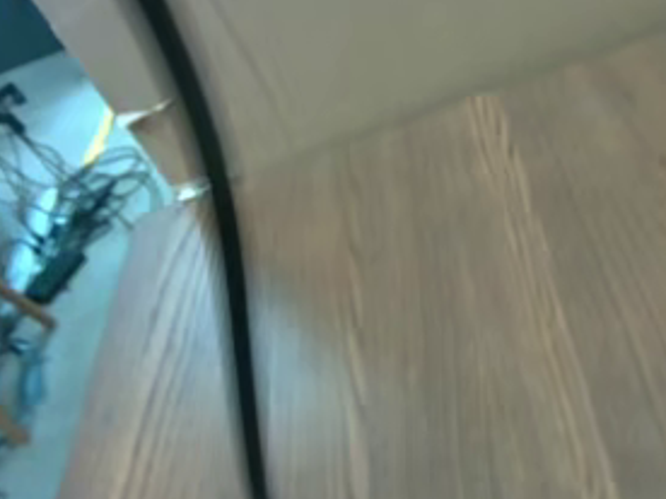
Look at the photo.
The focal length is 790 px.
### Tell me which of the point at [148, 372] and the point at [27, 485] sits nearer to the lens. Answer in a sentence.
Between the point at [27, 485] and the point at [148, 372], the nearer to the camera turns out to be the point at [148, 372].

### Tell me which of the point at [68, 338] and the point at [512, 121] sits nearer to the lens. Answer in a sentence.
Between the point at [512, 121] and the point at [68, 338], the nearer to the camera turns out to be the point at [512, 121].

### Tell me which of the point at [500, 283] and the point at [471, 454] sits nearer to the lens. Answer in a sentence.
Between the point at [471, 454] and the point at [500, 283], the nearer to the camera turns out to be the point at [471, 454].

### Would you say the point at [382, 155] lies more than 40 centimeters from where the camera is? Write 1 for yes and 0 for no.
1

